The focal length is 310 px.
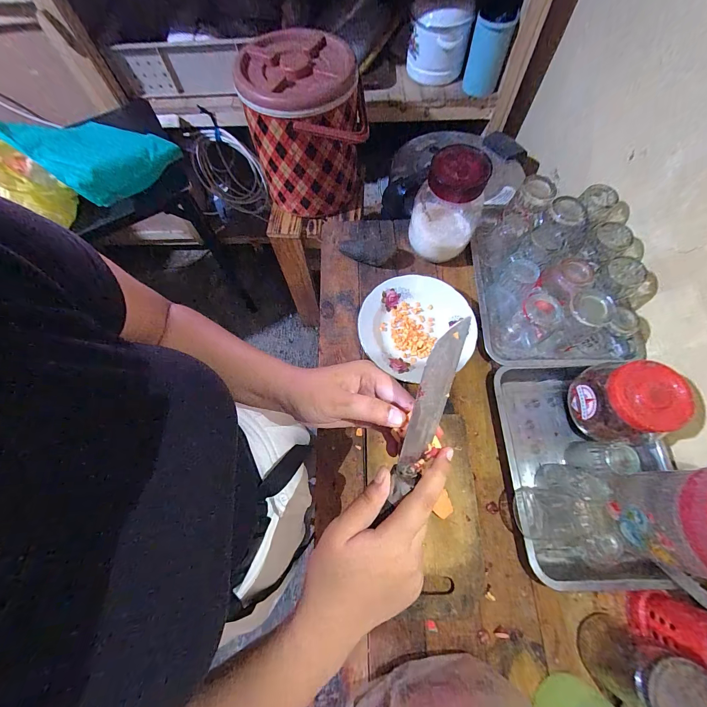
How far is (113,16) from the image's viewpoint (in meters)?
0.768

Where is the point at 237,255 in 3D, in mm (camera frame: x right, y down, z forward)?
(-565, -476, 1516)

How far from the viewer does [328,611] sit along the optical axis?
21.7cm

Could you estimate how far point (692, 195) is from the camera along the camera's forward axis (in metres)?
0.510

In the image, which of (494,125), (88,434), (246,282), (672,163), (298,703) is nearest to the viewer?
(298,703)

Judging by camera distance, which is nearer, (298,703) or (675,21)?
(298,703)

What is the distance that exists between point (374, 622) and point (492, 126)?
1317 millimetres

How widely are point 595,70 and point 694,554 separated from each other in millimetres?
1084

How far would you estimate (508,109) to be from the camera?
3.286 ft

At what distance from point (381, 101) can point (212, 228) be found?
2.810 feet

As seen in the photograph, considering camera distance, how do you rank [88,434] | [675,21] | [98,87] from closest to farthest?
1. [88,434]
2. [675,21]
3. [98,87]

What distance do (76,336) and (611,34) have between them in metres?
1.239

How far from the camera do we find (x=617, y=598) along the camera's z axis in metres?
0.473

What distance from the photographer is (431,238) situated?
0.624 meters

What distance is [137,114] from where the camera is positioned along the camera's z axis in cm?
93.3

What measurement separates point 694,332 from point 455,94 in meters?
0.960

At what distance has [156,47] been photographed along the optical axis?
0.822 m

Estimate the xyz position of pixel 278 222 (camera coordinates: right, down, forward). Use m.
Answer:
(-0.212, -0.370, 0.881)

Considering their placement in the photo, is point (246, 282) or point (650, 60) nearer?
point (650, 60)

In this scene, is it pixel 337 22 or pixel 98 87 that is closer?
pixel 98 87

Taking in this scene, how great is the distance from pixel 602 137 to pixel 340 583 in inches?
42.86

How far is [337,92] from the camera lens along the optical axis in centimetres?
65.0

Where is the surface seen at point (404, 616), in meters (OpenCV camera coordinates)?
(0.077, 0.398, 0.474)
